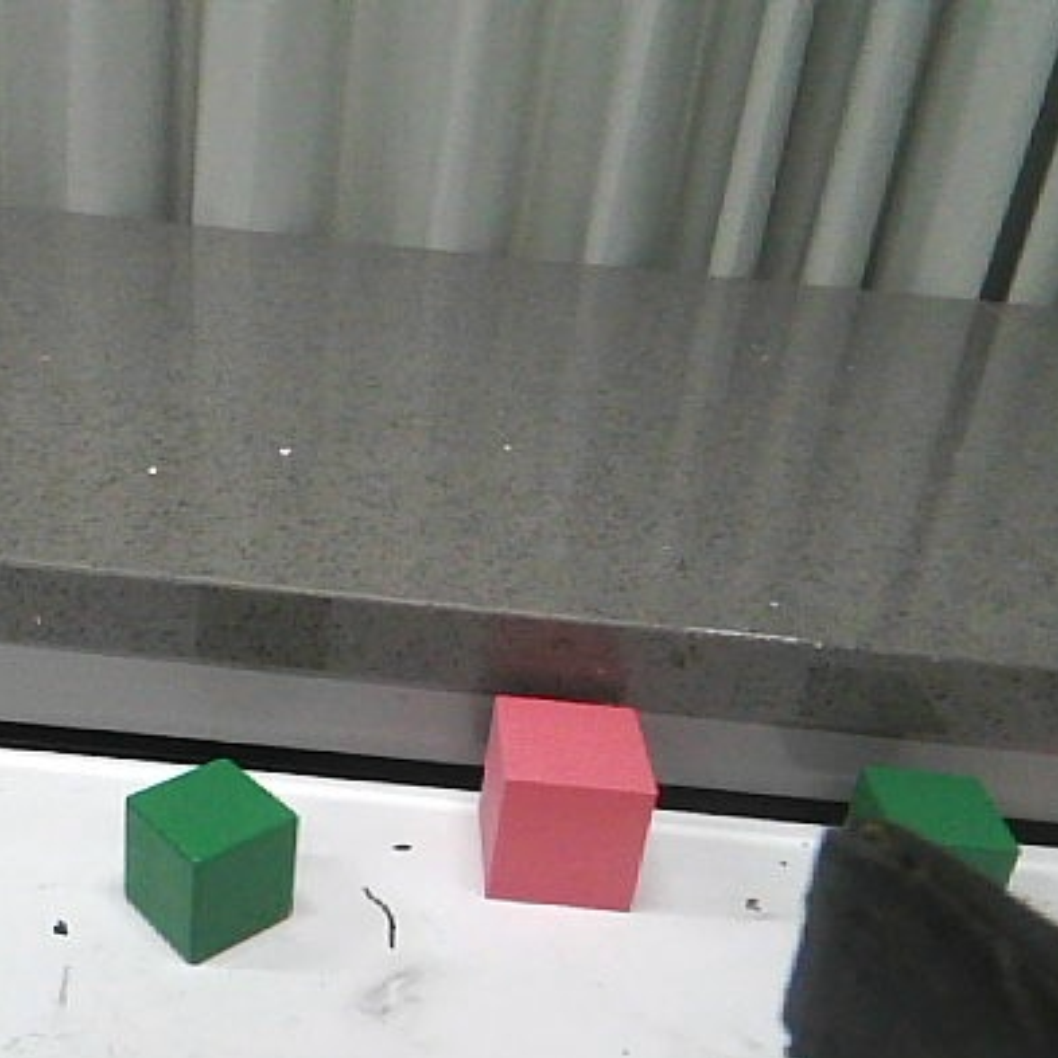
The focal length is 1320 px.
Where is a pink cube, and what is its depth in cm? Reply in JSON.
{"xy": [569, 782], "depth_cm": 50.7}
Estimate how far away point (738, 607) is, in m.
0.576
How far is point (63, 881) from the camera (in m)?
0.523
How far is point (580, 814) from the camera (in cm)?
51.2
